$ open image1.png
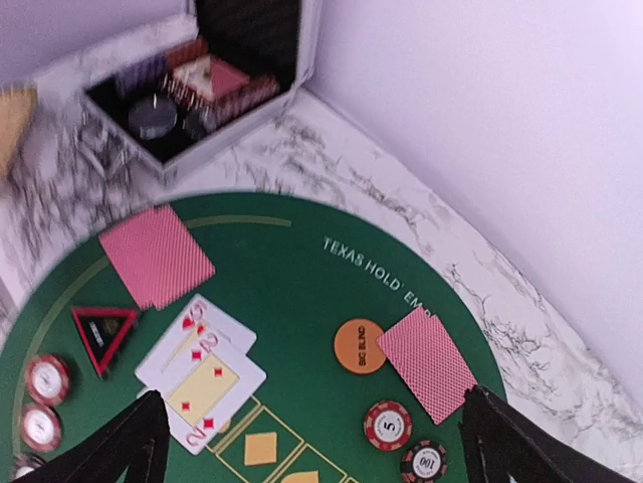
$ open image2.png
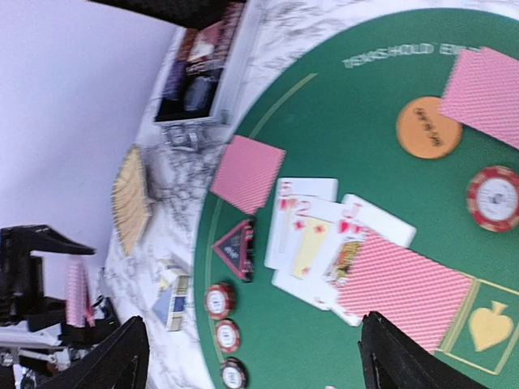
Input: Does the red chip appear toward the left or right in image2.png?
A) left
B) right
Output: B
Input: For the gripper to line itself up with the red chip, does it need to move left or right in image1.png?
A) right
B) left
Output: B
